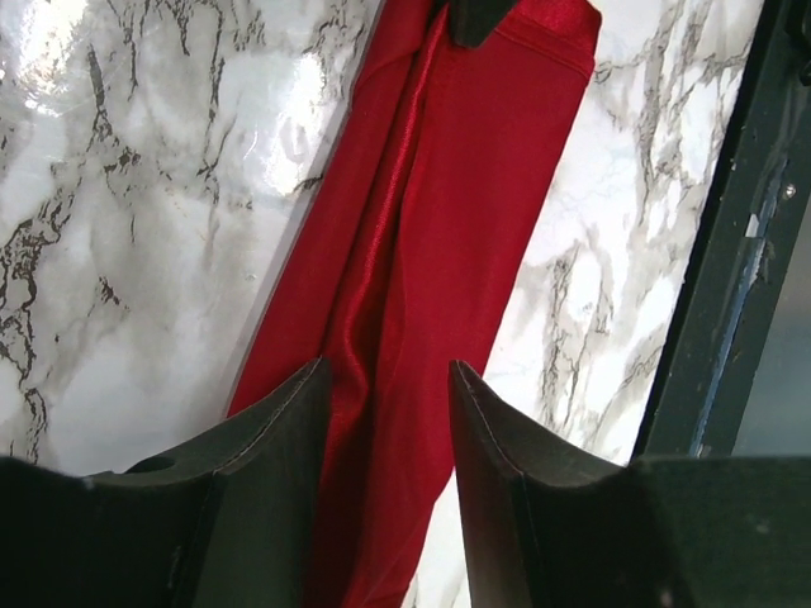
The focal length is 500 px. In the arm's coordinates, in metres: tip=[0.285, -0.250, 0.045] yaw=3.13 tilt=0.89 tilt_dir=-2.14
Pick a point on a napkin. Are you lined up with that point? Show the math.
Napkin: at (431, 215)
Where the gripper would land if it went straight down: (364, 362)
Error right in the picture ≈ 0.029 m
Error up in the picture ≈ 0.047 m
Picture right, in the arm's axes = (cos(yaw), sin(yaw)) = (cos(3.13), sin(3.13)) = (-1.000, 0.012)
Picture up, in the arm's axes = (-sin(yaw), cos(yaw)) = (-0.012, -1.000)
Move = error right * picture right + error up * picture up = 0.029 * (-1.000, 0.012) + 0.047 * (-0.012, -1.000) = (-0.030, -0.047) m
Goal = tip + move = (0.285, -0.250) + (-0.030, -0.047) = (0.255, -0.297) m
Length of the move = sqrt((-0.030)^2 + (-0.047)^2) = 0.056 m
Lined up (within 0.02 m)? 0.056 >= 0.02, so no
